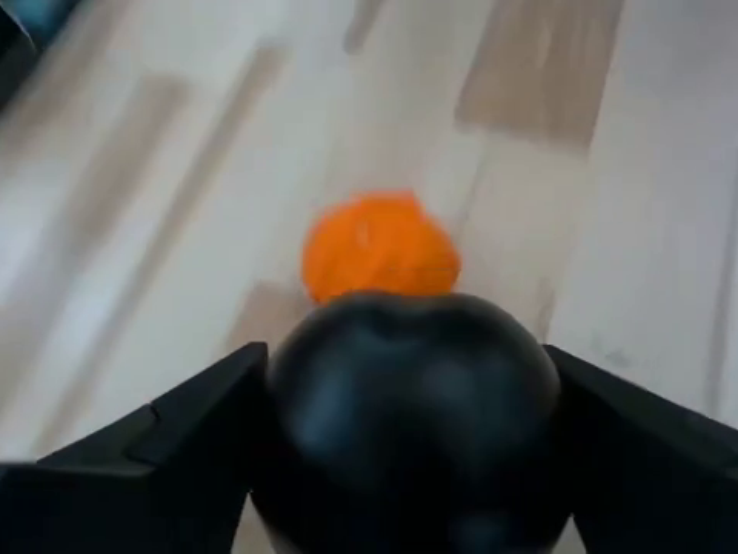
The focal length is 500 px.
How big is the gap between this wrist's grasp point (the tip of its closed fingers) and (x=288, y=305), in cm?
5.6

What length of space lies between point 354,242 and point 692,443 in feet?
0.261

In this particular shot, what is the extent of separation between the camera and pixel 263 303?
6.07 inches

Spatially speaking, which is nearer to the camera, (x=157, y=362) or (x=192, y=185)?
(x=157, y=362)

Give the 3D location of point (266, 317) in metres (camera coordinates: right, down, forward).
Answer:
(-0.031, 0.012, 0.152)

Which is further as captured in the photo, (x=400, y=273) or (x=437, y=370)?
(x=400, y=273)

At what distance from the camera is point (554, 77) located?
176mm

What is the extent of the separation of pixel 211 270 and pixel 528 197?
10.4 cm

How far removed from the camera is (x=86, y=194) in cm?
18.3

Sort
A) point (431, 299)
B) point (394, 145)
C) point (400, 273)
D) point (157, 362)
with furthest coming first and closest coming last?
point (394, 145) > point (157, 362) > point (400, 273) > point (431, 299)

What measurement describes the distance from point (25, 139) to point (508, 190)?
19.1 centimetres

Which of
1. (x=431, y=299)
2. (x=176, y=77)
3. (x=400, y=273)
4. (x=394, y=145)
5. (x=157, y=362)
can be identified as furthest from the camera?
(x=176, y=77)

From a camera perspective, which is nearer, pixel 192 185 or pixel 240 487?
pixel 240 487

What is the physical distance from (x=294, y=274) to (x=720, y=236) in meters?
0.125

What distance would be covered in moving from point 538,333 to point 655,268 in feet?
0.127

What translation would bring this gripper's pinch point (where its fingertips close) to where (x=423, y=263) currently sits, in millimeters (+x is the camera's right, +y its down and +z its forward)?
(6, -23, 15)

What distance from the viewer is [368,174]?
169mm

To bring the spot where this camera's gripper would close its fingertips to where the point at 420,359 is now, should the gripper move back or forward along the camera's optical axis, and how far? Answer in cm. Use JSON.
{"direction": "back", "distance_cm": 2.7}

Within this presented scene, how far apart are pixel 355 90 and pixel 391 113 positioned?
0.018 metres

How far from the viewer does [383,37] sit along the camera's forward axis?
0.196 m

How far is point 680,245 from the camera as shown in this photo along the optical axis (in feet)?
0.475

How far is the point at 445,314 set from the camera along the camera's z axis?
0.293ft

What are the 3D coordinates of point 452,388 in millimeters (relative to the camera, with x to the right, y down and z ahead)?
(13, 18, 79)

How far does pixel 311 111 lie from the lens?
185mm

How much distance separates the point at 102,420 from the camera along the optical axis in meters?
0.145

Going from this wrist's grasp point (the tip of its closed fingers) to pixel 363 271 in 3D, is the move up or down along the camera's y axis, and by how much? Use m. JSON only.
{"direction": "up", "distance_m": 0.021}

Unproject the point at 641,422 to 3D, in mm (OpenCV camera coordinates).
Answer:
(39, 21, 71)
